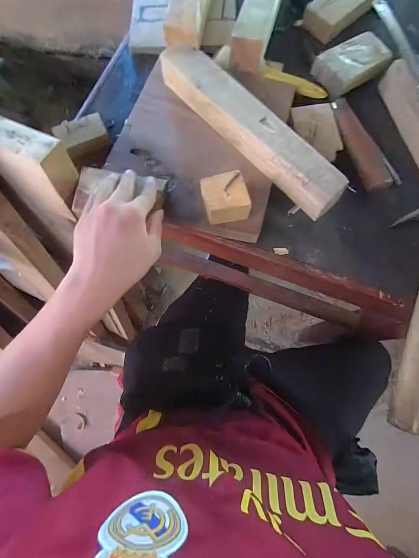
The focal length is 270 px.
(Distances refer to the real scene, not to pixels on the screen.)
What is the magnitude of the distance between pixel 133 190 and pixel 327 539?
39.2cm

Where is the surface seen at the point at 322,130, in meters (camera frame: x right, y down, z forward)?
(0.161, -0.212, 0.392)

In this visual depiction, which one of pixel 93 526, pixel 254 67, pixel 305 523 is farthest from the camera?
pixel 254 67

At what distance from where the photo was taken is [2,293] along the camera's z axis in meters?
0.678

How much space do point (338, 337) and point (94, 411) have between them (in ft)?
2.740

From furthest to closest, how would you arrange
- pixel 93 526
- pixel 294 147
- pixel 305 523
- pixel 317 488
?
1. pixel 294 147
2. pixel 317 488
3. pixel 305 523
4. pixel 93 526

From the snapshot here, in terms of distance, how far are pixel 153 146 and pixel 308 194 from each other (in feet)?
0.732

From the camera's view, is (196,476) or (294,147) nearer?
(196,476)

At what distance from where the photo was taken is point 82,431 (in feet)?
2.989

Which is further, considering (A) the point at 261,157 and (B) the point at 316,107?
(B) the point at 316,107

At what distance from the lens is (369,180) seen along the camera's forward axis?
37.3 cm

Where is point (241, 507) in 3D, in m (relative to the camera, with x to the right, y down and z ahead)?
(0.026, 0.187, 0.223)

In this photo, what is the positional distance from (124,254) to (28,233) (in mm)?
240

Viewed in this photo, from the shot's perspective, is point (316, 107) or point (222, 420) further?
point (316, 107)

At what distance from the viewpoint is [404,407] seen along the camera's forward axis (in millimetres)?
307

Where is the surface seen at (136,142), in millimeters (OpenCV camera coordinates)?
(-104, -194, 389)

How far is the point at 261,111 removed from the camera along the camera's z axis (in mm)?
349

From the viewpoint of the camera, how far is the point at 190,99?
37.9 cm

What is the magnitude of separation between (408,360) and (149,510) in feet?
1.021

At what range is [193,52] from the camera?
37.3 cm

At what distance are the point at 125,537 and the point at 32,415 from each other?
0.161 metres

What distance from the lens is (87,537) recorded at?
18.0 centimetres

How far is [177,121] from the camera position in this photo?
39.5 centimetres
